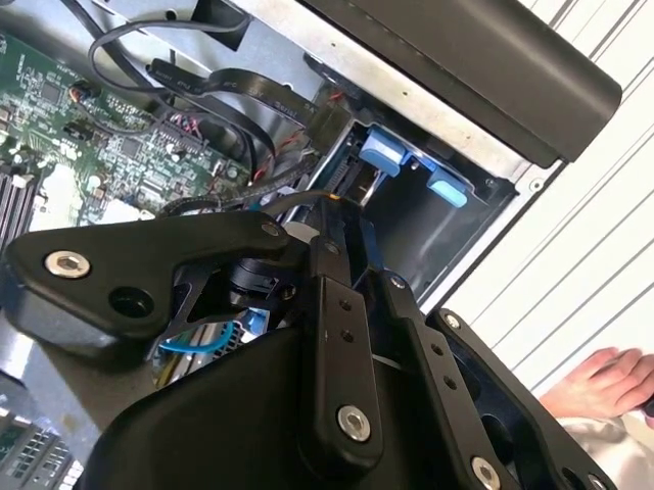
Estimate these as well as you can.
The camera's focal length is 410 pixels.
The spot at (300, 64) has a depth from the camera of 8 inches.
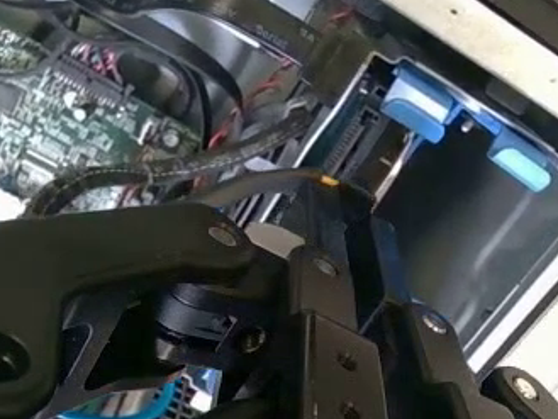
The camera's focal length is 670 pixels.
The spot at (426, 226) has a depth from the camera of 10 inches.
